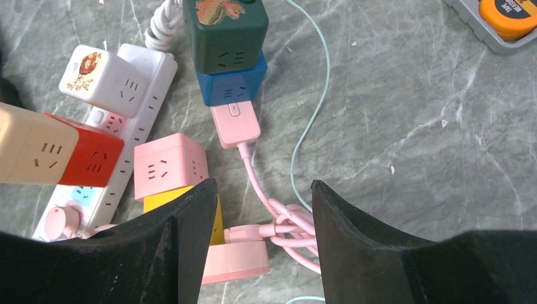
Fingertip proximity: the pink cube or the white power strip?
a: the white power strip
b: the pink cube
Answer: b: the pink cube
